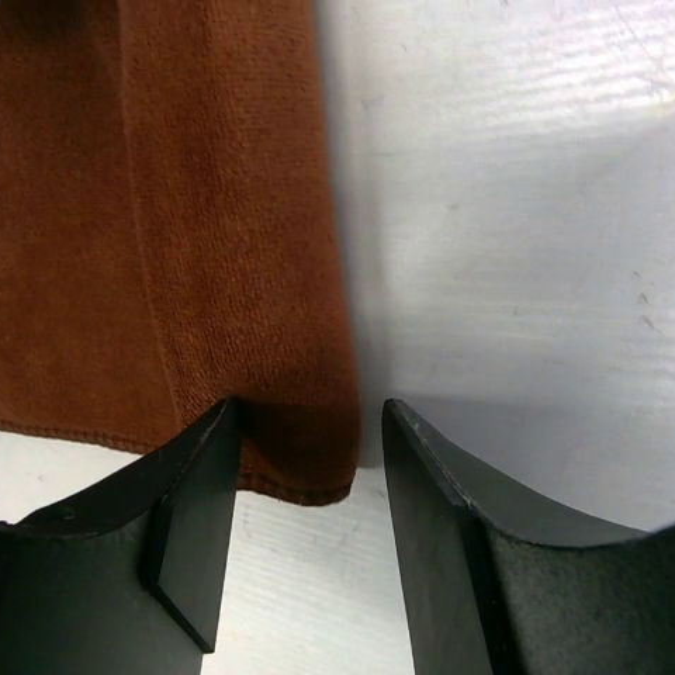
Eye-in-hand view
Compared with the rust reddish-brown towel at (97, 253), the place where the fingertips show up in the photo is lower.
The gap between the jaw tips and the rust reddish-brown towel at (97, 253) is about 0.089 metres.
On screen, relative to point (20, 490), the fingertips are higher.
